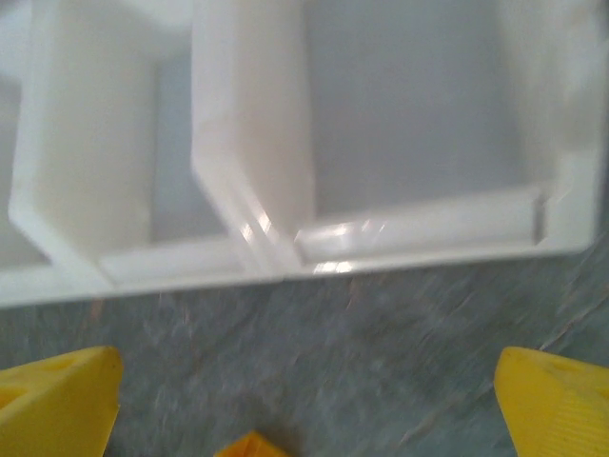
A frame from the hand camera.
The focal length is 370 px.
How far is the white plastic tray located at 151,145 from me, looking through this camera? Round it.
26 centimeters

